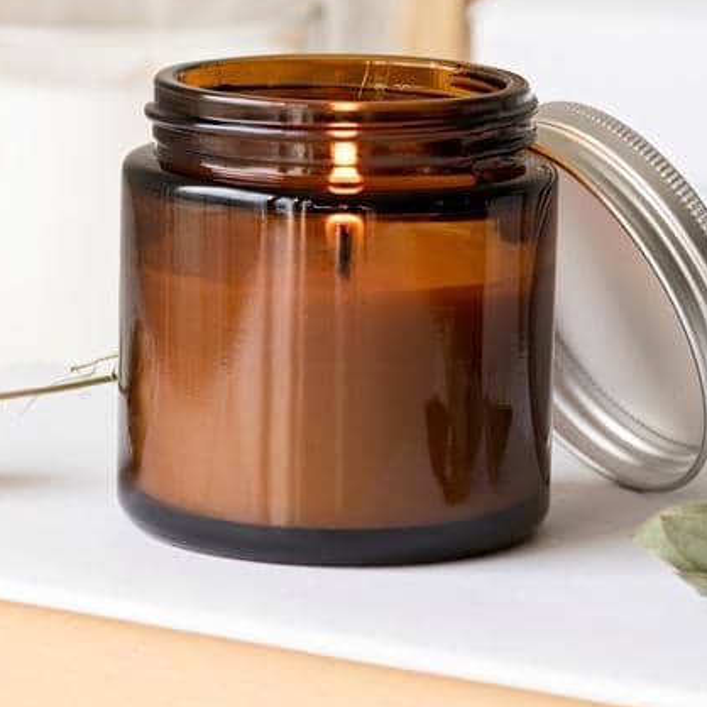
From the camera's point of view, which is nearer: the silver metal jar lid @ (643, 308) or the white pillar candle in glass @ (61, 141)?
the silver metal jar lid

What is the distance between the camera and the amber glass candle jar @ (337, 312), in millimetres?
644 mm

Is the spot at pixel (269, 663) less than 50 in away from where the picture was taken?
yes

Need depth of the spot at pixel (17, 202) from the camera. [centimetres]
89.6 cm

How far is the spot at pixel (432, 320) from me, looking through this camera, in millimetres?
646 mm

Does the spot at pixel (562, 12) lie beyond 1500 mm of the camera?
no

